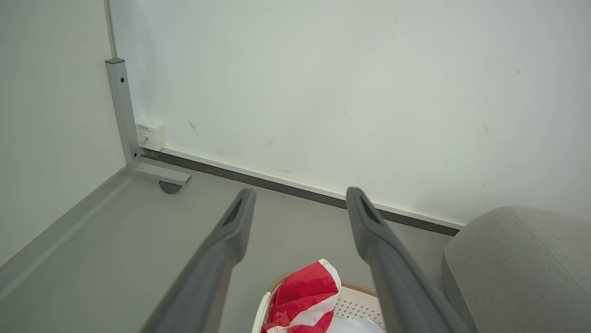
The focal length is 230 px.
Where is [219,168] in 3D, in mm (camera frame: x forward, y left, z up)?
(853, 291, 29)

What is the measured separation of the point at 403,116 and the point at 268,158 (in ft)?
1.51

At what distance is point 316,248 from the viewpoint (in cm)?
71.4

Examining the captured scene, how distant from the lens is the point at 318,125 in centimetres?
72.7

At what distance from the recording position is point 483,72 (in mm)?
589

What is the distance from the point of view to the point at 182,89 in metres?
0.71

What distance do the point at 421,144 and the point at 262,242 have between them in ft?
1.94

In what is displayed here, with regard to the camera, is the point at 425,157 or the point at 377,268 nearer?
the point at 377,268

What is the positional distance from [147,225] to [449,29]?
0.96m

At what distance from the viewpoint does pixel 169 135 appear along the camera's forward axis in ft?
2.66

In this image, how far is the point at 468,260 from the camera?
57.4cm

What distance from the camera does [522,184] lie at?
0.75 metres

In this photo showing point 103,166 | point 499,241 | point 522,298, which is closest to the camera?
point 522,298

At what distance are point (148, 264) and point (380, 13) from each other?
85.3 cm

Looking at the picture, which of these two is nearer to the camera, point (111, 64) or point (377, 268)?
point (377, 268)

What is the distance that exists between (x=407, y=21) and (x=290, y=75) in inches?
12.83

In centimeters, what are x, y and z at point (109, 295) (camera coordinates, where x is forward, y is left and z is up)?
(47.9, 41.5, -26.4)

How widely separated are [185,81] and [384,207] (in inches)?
32.20

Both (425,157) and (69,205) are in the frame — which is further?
(425,157)

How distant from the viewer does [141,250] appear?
57.6 centimetres

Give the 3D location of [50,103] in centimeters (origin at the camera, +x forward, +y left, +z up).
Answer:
(41.3, 48.0, 14.2)

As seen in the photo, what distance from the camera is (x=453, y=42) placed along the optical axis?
56.1cm

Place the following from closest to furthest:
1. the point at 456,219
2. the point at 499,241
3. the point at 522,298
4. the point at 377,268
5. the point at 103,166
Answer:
the point at 377,268, the point at 522,298, the point at 499,241, the point at 103,166, the point at 456,219
